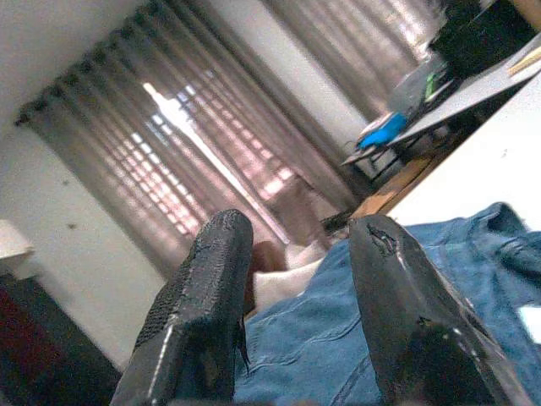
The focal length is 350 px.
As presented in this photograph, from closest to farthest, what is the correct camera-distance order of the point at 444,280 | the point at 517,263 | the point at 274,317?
the point at 444,280, the point at 517,263, the point at 274,317

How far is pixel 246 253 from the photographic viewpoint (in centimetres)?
7.8

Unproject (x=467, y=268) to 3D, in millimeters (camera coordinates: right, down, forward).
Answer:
(144, 48, 250)

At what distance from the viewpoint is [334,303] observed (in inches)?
11.47

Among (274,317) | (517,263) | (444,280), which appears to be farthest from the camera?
(274,317)

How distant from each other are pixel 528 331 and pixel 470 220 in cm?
15.5

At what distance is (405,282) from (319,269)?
356 mm

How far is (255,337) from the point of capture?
32.5cm

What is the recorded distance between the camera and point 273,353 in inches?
11.54

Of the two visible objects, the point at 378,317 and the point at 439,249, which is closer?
the point at 378,317

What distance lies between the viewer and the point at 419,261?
72 mm

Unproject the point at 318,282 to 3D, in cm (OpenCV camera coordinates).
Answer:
(5.0, 8.5, 36.6)

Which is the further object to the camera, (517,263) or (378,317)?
(517,263)

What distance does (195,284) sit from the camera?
6.5 centimetres

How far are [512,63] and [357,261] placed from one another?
1.138 metres

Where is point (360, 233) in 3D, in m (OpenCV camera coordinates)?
(0.022, 0.007, 0.084)

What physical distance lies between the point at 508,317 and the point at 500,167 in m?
0.423

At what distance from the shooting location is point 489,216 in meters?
0.317

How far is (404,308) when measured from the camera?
2.54 inches

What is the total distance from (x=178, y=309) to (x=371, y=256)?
0.143ft

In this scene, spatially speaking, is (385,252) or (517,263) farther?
(517,263)

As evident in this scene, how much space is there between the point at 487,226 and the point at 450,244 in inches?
1.76

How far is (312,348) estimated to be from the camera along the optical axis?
0.878ft
